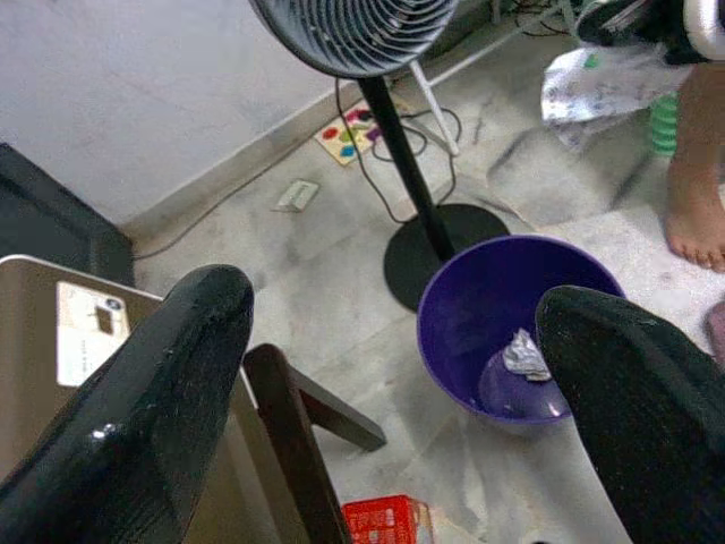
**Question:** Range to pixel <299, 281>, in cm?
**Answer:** The camera is 113.8 cm from pixel <299, 281>.

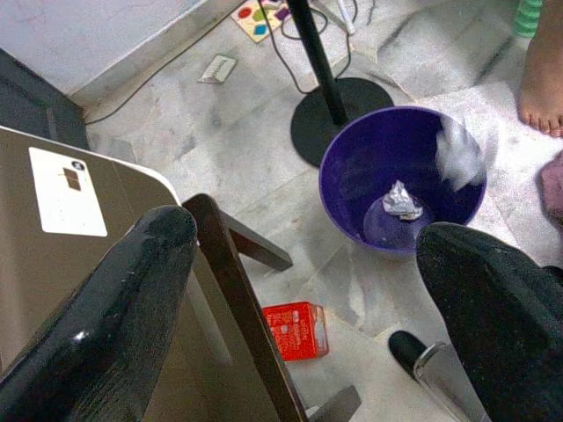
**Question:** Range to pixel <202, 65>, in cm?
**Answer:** The camera is 122.8 cm from pixel <202, 65>.

